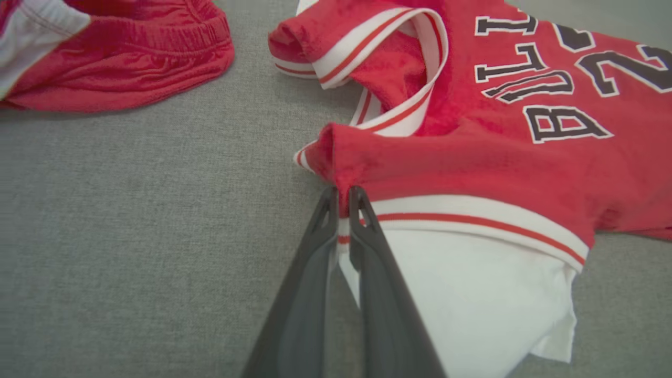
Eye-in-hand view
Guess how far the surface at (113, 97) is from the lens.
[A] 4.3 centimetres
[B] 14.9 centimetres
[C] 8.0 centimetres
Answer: B
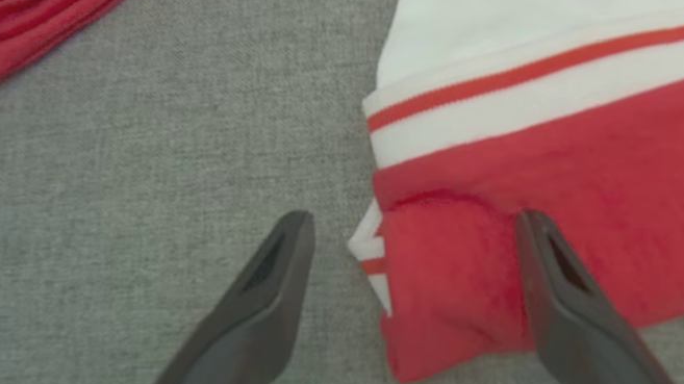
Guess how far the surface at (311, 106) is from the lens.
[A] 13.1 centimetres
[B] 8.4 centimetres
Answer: A
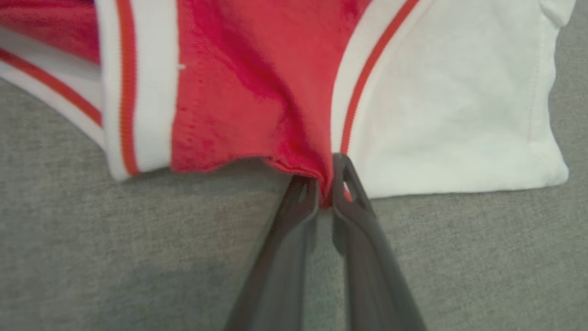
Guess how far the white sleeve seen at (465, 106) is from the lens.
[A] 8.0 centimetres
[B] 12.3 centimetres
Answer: B
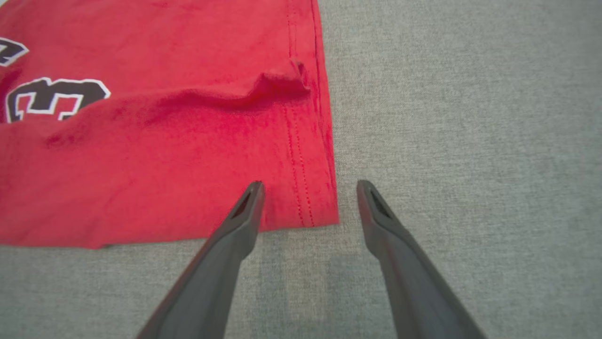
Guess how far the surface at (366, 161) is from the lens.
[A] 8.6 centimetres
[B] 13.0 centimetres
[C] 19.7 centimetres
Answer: B
